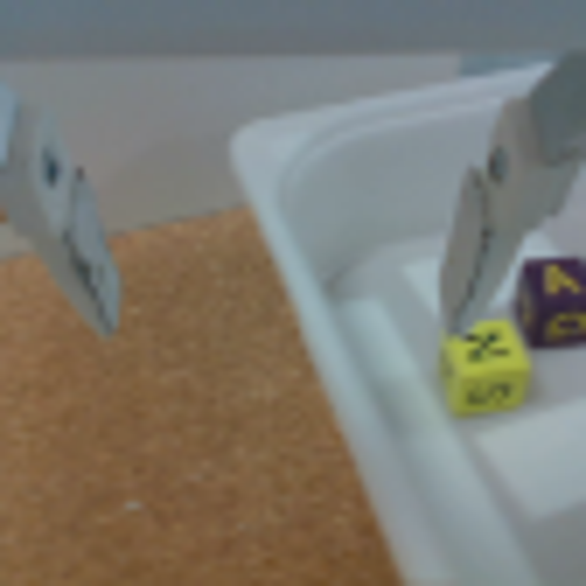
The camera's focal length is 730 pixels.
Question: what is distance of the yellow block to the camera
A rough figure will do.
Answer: around 14 inches

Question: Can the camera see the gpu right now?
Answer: no

